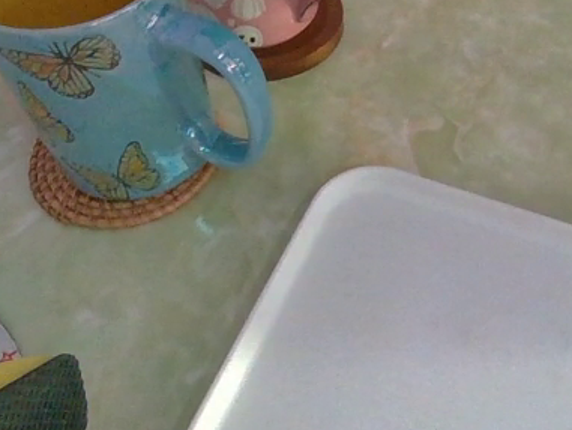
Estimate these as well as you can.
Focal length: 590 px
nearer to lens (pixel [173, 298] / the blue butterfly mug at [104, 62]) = the blue butterfly mug at [104, 62]
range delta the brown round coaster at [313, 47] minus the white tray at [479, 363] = 10.9 cm
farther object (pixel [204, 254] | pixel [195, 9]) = pixel [195, 9]
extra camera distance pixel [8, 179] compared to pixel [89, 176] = 4.6 cm
